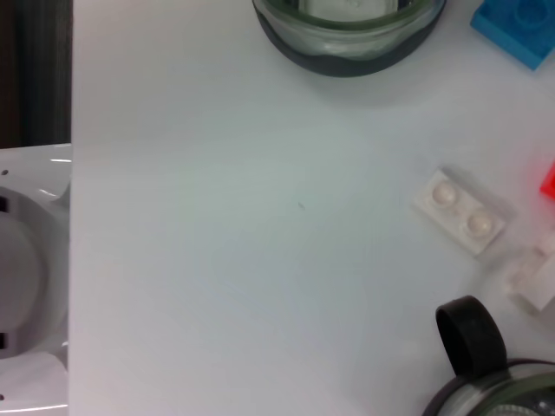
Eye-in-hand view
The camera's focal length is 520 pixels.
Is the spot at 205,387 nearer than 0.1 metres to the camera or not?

no

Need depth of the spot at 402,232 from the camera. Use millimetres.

202 millimetres

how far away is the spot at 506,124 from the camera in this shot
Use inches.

8.1 inches

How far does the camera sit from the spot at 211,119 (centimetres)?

21.8 centimetres

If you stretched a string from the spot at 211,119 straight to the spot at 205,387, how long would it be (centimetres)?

10.7 centimetres

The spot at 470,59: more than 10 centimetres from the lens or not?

yes

